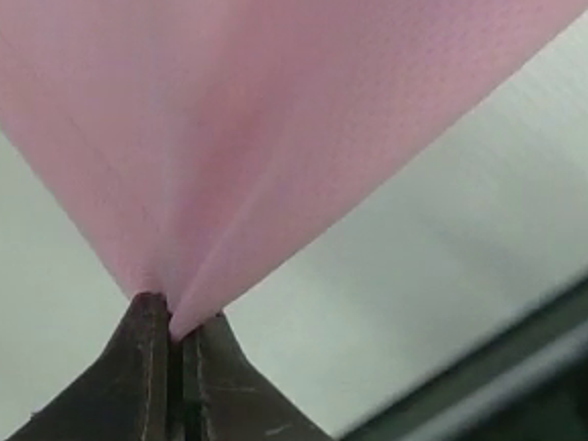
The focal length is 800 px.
Prompt: How far from the camera would you say the spot at pixel (53, 291) is? Measure in centimetres. Round it.
Response: 33 cm

Prompt: From the camera, how far is the spot at pixel (348, 393)? Measure in centimetres. Round it.
Response: 33 cm

Prompt: From where this photo was taken, how far away is the spot at pixel (493, 279)? Measure in centimetres. Round it.
Response: 29 cm

Prompt: Depth to the spot at pixel (190, 381), please. Measure in centimetres. Round it.
Response: 10 cm

Prompt: What distance separates the spot at pixel (436, 155) from the camera? Measure in centimetres. Round it.
Response: 27 cm

Prompt: Any idea how far the spot at pixel (53, 291) is from the spot at pixel (190, 381)? Measure in centimetres. Round it.
Response: 24 cm

Prompt: I need the actual distance from the spot at pixel (424, 303) to the spot at pixel (493, 279), not the on-screen one. Measure in centimetres. Round it.
Response: 3 cm

